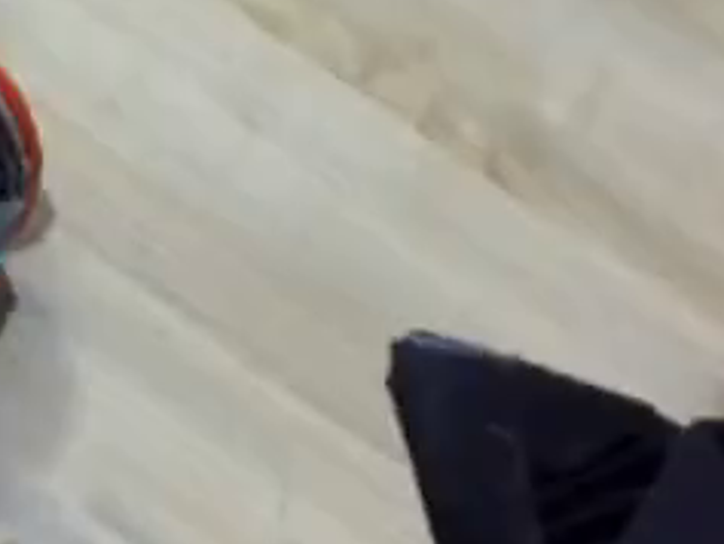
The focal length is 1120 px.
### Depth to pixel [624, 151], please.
559 millimeters

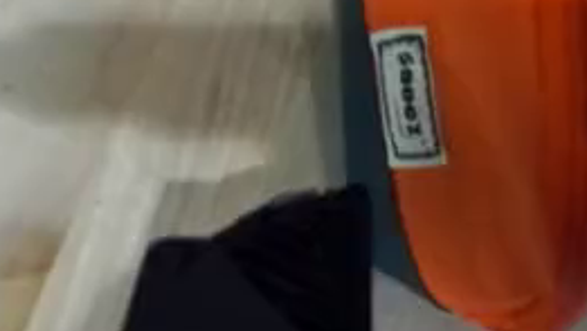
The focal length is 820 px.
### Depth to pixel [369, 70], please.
257 millimeters

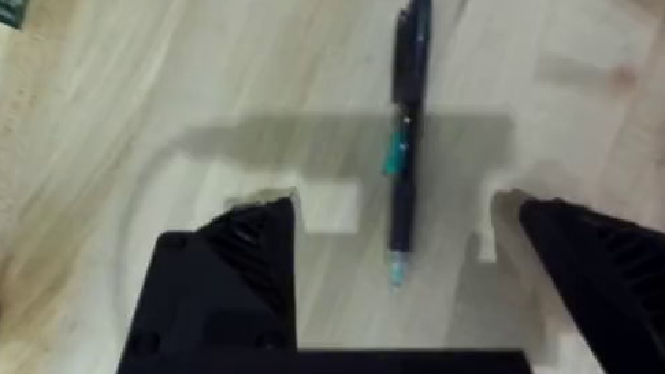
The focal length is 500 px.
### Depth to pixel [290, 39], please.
259 millimeters

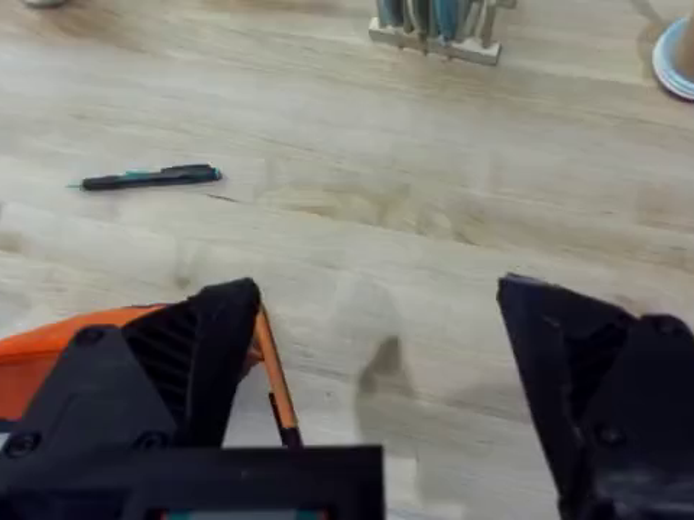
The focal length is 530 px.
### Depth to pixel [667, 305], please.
418 millimeters

